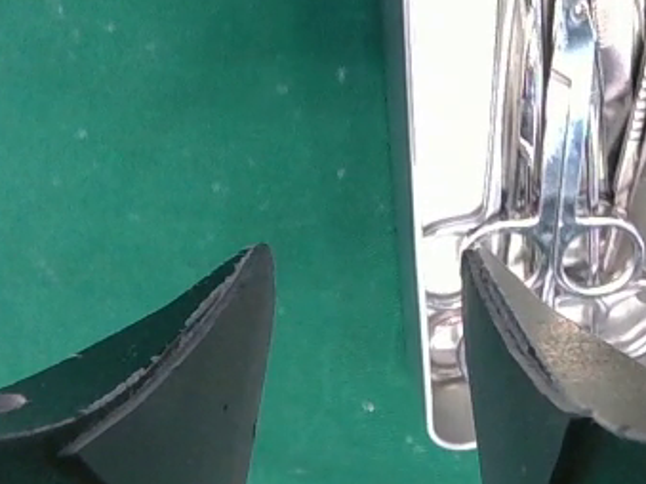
the point at (624, 197) observed depth - 21.2 centimeters
the point at (117, 23) depth from viewpoint - 16.7 centimeters
distance the point at (444, 471) to the point at (191, 353) - 20.5 centimeters
nearer to lens (the point at (324, 475) / the point at (536, 161)) - The point at (536, 161)
the point at (492, 23) depth - 17.6 centimeters
estimated depth of the point at (191, 353) - 9.5 centimeters
the point at (492, 23) / the point at (624, 197) distance - 7.1 centimeters
direct distance the point at (324, 475)–the point at (117, 23) - 17.1 centimeters
